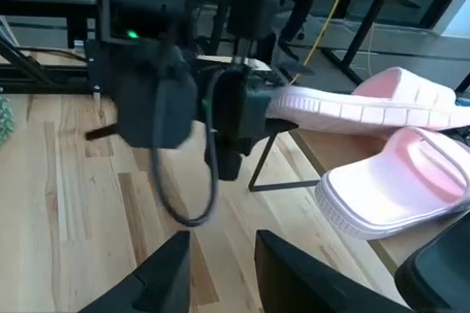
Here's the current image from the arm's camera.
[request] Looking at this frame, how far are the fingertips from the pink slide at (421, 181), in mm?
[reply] approx. 334 millimeters
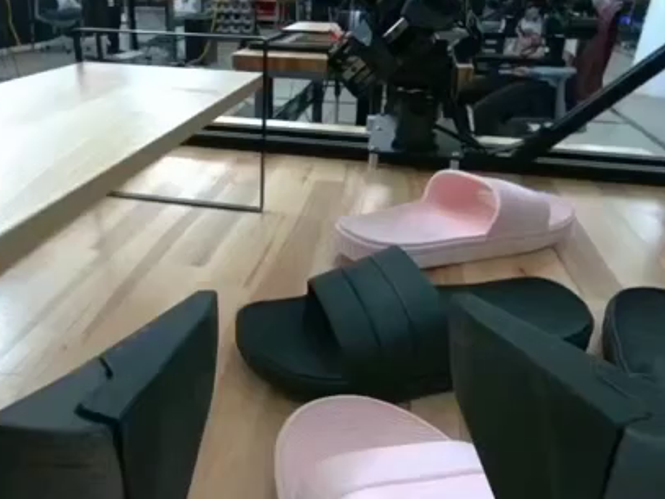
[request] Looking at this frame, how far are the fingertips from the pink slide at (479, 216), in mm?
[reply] approx. 420 millimeters
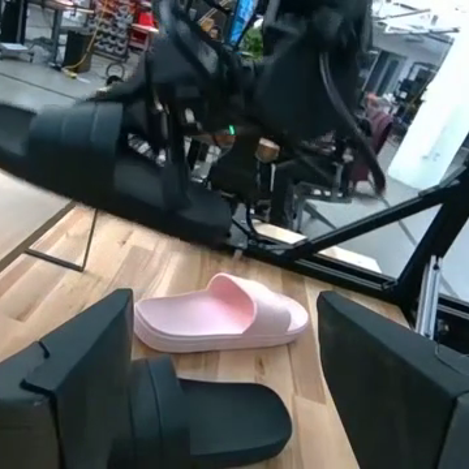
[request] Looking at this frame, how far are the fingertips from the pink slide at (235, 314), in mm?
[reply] approx. 442 millimeters
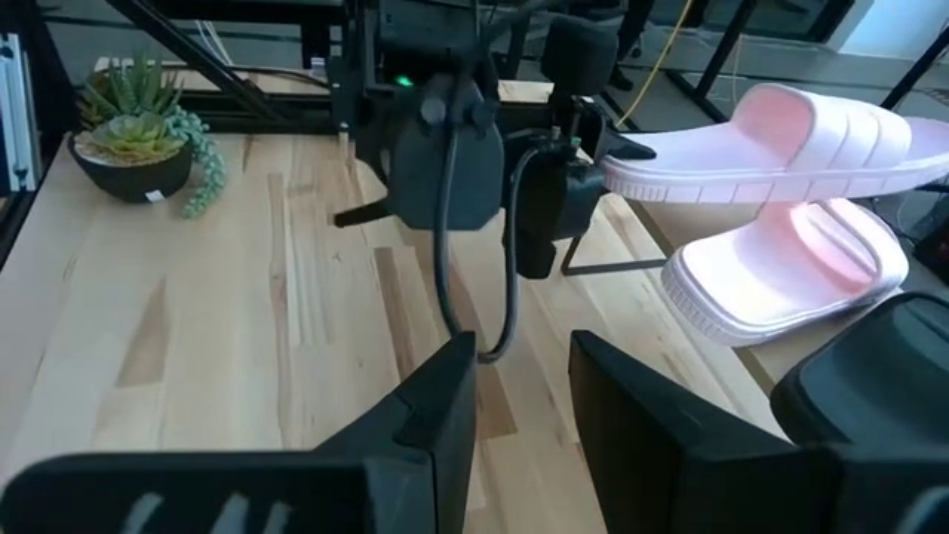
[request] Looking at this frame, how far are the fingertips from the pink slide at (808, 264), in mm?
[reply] approx. 327 millimeters
